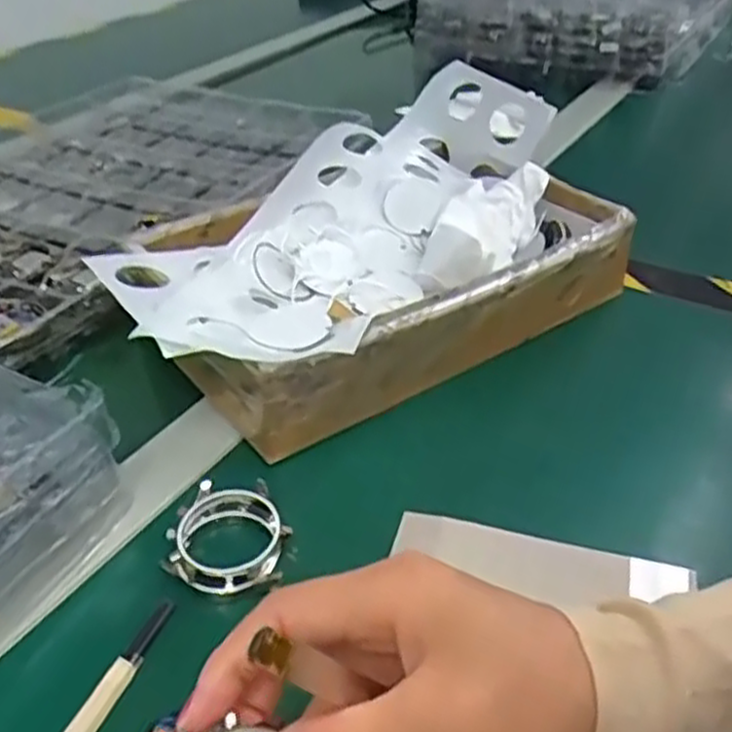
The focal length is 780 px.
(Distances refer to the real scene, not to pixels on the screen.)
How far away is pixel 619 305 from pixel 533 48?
568mm

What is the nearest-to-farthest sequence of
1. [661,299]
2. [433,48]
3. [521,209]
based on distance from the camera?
1. [521,209]
2. [661,299]
3. [433,48]

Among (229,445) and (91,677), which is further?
(229,445)

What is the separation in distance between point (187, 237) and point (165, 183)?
227 millimetres

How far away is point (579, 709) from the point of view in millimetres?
205

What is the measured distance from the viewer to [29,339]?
458 millimetres

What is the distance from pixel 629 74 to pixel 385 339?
72.7cm

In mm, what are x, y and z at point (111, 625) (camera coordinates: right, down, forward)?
(-114, 116, 350)

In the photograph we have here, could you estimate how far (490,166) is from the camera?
0.567 metres

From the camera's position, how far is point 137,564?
14.57 inches

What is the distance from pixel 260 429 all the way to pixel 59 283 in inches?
8.53

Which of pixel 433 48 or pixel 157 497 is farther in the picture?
pixel 433 48

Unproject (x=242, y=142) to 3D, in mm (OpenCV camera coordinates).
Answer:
(-119, -215, 751)

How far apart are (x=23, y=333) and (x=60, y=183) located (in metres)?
0.263

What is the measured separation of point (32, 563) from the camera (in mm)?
342

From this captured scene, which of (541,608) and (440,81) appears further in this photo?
(440,81)

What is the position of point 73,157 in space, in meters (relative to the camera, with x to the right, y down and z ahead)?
(-0.284, -0.202, 0.756)

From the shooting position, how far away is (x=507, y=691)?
20.4 cm

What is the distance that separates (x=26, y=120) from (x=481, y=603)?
820mm

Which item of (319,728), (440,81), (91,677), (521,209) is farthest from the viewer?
(440,81)

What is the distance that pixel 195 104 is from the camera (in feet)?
2.746

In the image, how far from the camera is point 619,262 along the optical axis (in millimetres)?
495

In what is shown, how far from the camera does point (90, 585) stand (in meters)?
0.375
